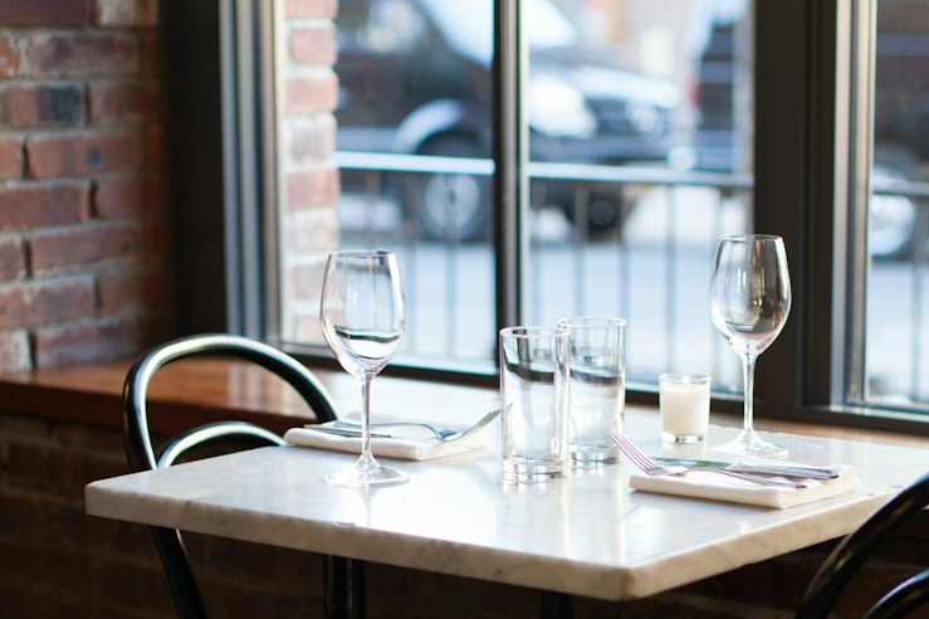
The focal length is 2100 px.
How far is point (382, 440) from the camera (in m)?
2.242
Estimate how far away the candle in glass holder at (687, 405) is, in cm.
224.2
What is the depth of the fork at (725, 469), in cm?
209.4
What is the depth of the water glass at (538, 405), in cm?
209.4
